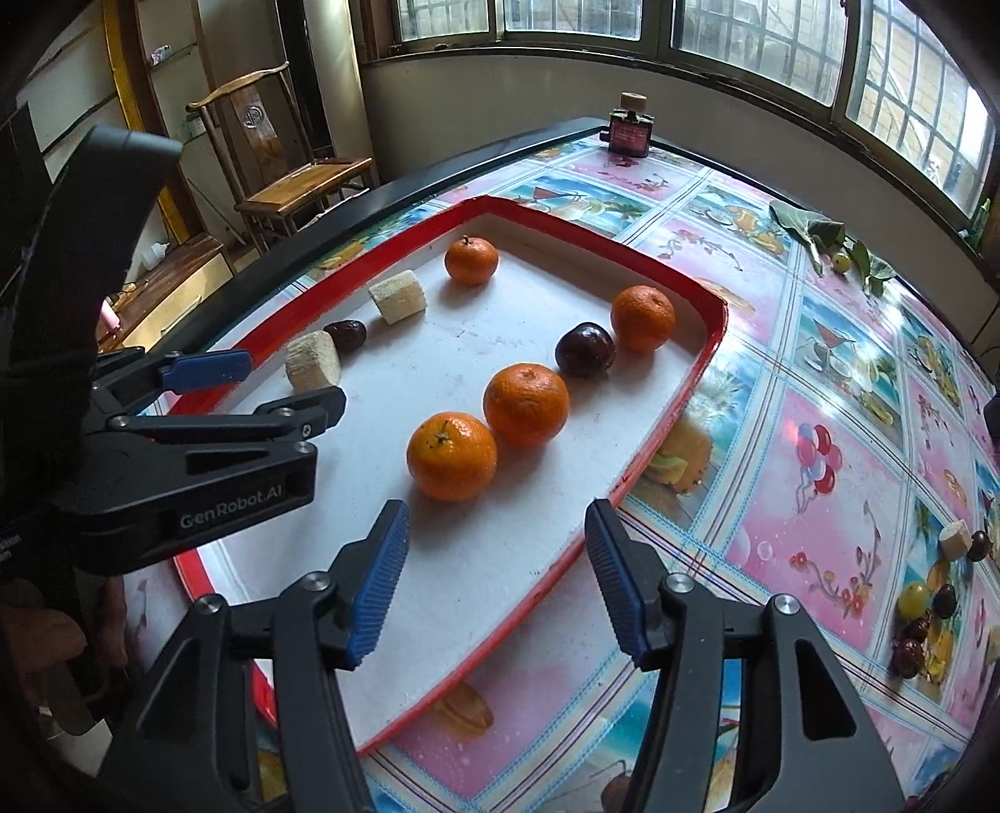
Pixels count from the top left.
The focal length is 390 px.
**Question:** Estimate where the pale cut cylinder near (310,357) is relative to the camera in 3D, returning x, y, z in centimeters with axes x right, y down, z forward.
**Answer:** (-9.6, -2.8, 18.2)

